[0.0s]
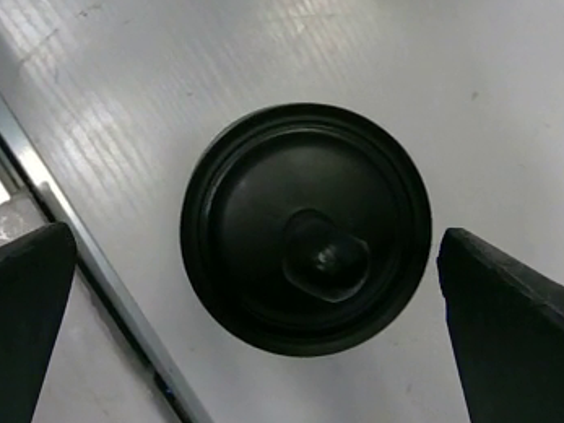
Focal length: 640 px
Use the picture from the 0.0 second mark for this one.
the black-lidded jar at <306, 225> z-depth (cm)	13.5
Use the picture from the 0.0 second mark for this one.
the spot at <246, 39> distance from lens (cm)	25.2
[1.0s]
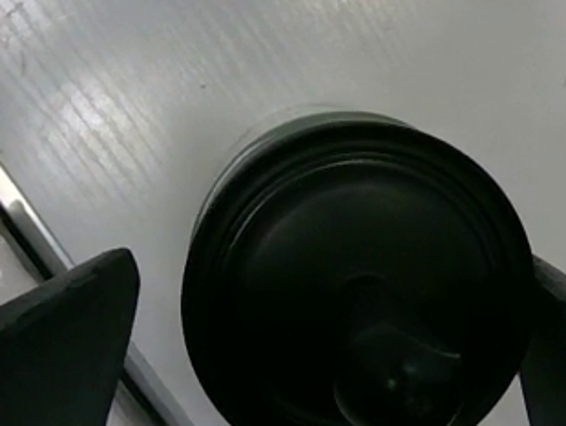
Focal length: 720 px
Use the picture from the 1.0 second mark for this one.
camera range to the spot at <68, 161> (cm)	22.4
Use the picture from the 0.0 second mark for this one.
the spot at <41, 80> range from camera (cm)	24.9
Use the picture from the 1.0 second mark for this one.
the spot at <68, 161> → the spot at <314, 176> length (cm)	13.1
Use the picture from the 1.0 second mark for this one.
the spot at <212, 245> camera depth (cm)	11.7
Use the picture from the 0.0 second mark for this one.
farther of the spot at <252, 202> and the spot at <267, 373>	spot at <267, 373>
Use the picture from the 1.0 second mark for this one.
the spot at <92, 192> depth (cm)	22.6
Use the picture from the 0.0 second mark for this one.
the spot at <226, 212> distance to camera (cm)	14.5
